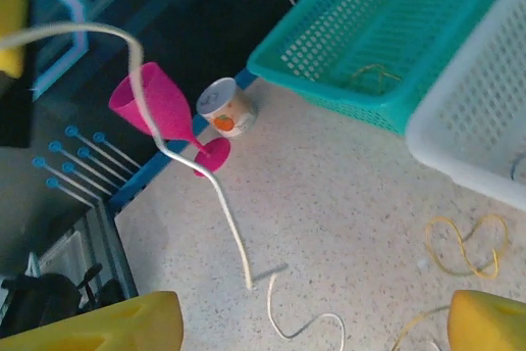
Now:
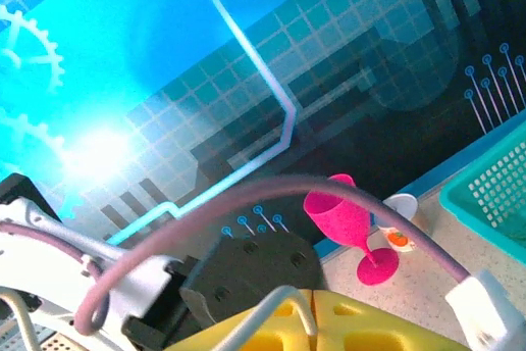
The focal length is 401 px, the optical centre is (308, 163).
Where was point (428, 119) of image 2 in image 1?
[239, 3]
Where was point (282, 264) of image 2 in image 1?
moved
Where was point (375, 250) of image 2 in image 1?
[207, 143]
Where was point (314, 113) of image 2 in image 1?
[107, 7]
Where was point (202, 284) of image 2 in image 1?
moved
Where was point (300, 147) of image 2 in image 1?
[101, 49]
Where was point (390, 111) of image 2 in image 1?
out of view
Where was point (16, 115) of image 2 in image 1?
out of view
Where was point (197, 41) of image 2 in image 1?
out of view
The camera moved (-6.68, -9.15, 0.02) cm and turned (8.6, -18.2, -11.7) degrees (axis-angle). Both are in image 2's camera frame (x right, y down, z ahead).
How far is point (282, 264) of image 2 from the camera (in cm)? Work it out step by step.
Match in image 1: it moved, so can't triangulate
Estimated depth ≈ 19.0 cm
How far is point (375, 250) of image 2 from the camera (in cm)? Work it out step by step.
Match in image 1: (207, 143)
Lens distortion: small
Corrected for the turn = (207, 143) rotated by (-8.6, 18.2, 11.7) degrees = (336, 196)
Parallax in y = 196 − 250 = -54 px
Pixels from centre = 196 − 163 = 33 px
Depth = (focal length × move down − pixels from centre × move ahead) ÷ parallax = (401 × (-9.15) − 33 × 0.02) ÷ (-54) = (-3669.15 − 0.66) ÷ (-54) = -3669.81 ÷ (-54) = 68.0 cm
